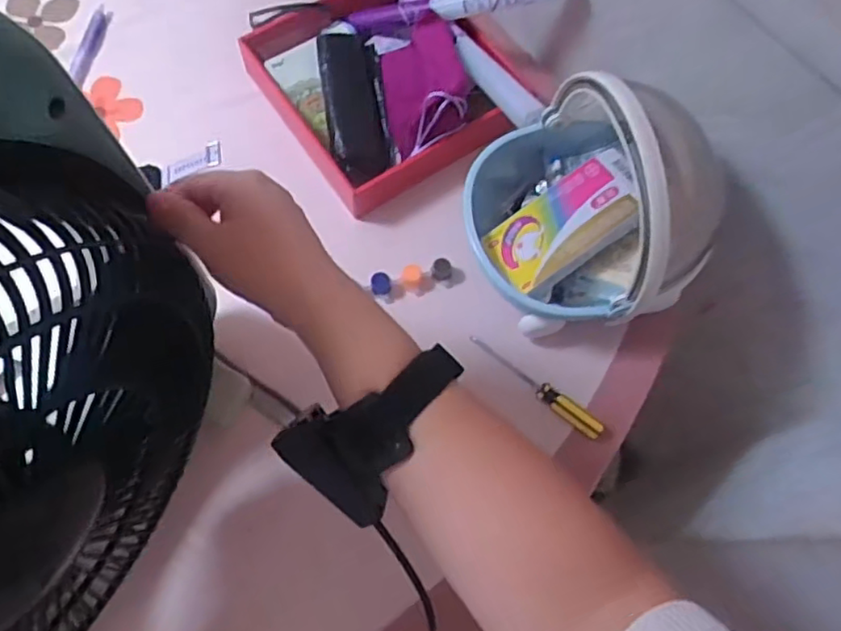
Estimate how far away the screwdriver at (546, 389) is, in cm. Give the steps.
Opposite edges: (473, 336), (601, 437)
Physical span parallel to the image plane ≈ 14.3 cm
Span in the image = √((601 - 473)² + (437 - 336)²) = 163 px
Focal length ≈ 640 px
Depth = focal length × physical span / span in the image = 640 × 14.3 / 163 = 56.1 cm
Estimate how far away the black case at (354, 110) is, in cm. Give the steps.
Opposite edges: (341, 33), (364, 183)
Physical span parallel to the image plane ≈ 15.1 cm
Span in the image = √((364 - 341)² + (183 - 33)²) = 152 px
Depth = focal length × physical span / span in the image = 640 × 15.1 / 152 = 63.6 cm
